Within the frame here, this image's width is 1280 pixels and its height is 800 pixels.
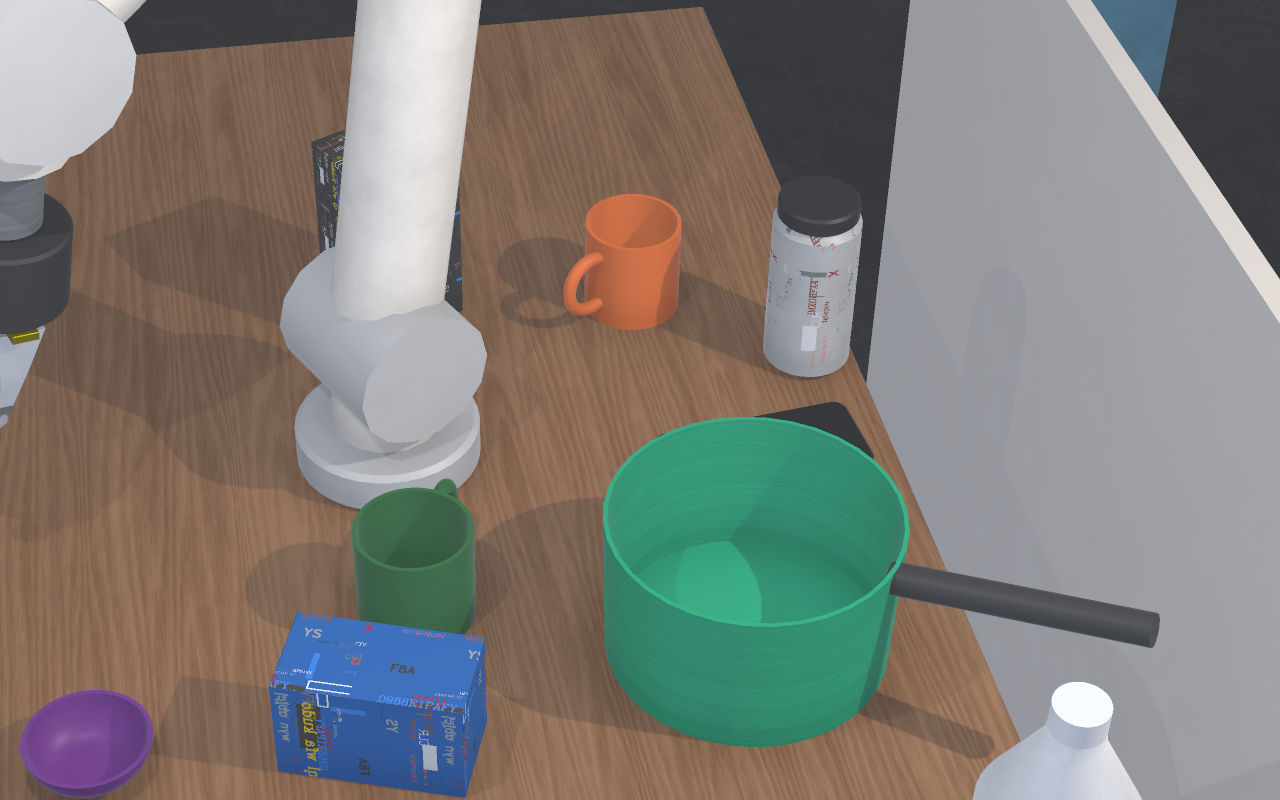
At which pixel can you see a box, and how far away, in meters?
(379,704), 1.448 meters

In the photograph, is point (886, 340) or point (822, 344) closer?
point (822, 344)

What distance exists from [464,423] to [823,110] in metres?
2.132

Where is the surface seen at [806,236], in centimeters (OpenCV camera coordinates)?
(12.3, -12.1, 173.4)

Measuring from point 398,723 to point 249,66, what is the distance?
0.876 metres

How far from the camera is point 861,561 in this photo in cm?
162.7

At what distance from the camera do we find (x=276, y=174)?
2.013m

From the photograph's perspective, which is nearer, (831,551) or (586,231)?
(831,551)

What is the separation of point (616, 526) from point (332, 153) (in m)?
0.382

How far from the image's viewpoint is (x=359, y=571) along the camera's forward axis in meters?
1.566

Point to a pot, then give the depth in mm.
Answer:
(779, 560), 1660 mm

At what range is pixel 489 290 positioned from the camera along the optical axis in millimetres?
1896

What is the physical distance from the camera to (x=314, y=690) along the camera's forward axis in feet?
4.761

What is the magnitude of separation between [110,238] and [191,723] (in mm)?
548

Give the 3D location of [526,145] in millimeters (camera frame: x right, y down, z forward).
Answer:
(-99, -223, 2056)

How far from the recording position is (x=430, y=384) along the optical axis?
64.75 inches

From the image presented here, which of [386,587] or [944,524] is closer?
[386,587]

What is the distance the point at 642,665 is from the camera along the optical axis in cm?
152.6

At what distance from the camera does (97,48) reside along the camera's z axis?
1296mm
